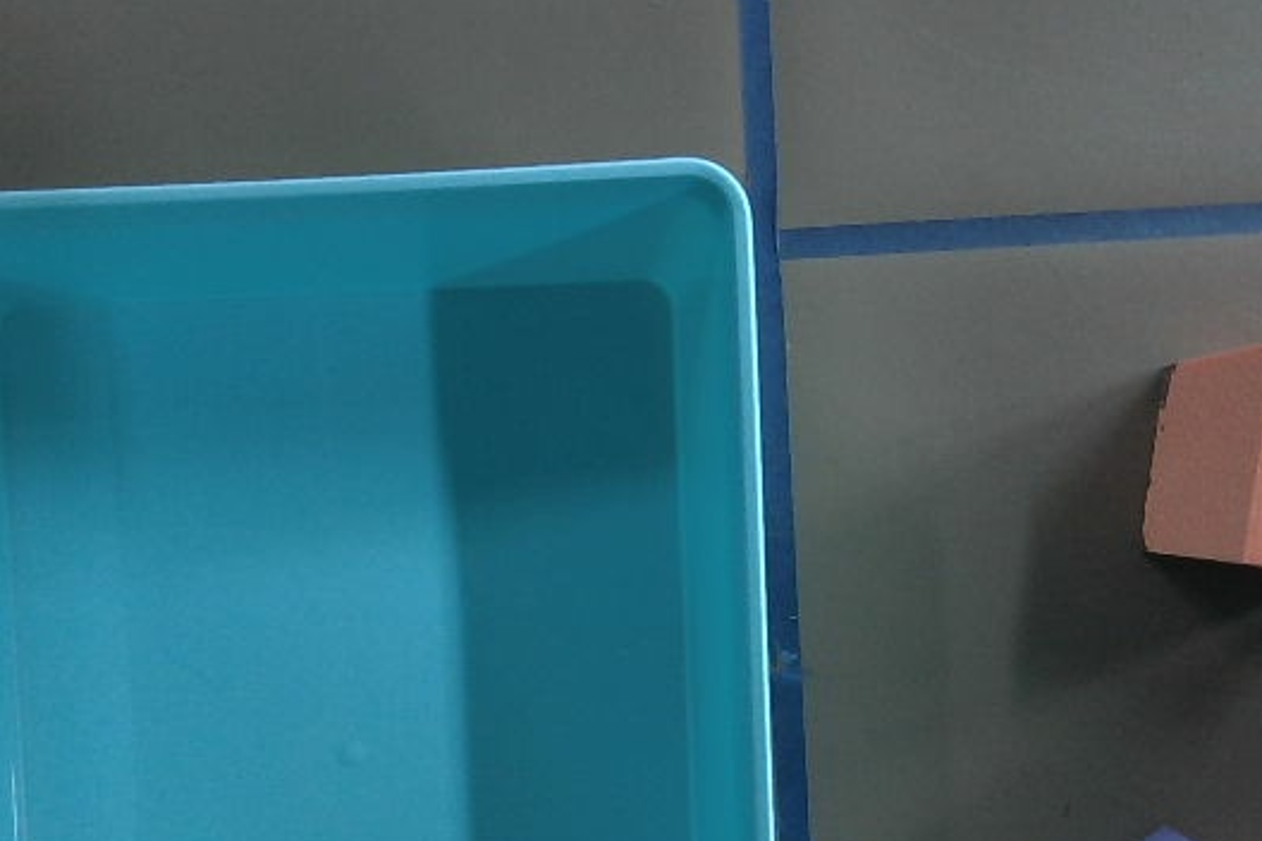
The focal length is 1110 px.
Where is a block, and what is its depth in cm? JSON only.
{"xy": [1244, 469], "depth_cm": 31.2}
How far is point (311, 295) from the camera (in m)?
0.36
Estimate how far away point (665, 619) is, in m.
0.37
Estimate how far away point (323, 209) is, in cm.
28.1
